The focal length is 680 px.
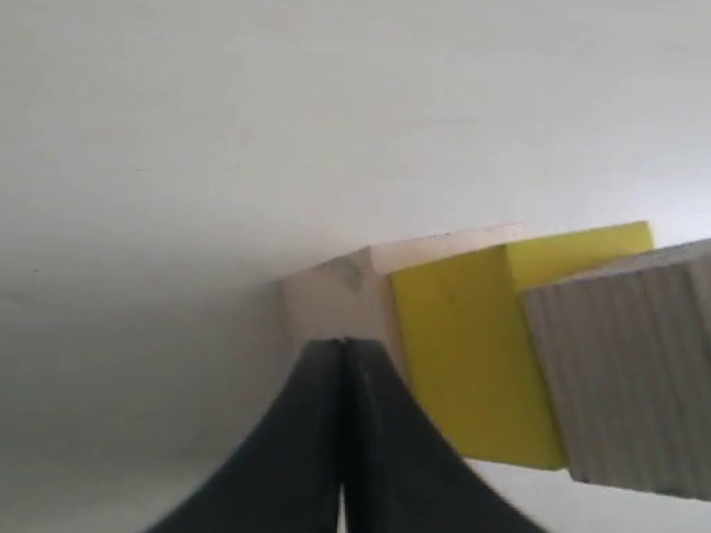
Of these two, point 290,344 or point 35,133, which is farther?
point 290,344

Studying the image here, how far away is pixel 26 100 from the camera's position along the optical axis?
0.263 meters

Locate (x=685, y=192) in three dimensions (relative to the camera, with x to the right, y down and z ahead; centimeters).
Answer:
(22.0, -5.0, 45.9)

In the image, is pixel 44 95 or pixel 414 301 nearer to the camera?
pixel 414 301

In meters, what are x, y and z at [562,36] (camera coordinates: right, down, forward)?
(0.131, -0.146, 0.426)

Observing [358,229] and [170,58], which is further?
[358,229]

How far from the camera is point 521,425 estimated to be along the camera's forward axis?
0.190 meters

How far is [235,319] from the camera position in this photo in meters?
0.290

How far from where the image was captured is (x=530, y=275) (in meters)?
0.187

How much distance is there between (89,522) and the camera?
0.251m

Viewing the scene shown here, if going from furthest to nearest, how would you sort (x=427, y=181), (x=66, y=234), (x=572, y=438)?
(x=427, y=181) > (x=66, y=234) > (x=572, y=438)

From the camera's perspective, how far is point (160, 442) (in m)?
0.267

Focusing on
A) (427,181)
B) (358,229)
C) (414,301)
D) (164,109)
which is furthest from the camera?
(427,181)

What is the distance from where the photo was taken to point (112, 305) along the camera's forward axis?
26.6 cm

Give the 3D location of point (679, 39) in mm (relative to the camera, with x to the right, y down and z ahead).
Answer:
(233, -164, 486)

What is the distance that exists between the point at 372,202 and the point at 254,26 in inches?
4.02

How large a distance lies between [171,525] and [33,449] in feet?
0.678

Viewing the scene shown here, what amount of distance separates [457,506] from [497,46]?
1.203 ft

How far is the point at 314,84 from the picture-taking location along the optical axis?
1.081ft

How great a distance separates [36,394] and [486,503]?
218 millimetres

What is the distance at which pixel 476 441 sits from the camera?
20.6cm

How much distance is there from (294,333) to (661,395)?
16.9cm

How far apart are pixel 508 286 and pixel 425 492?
117mm
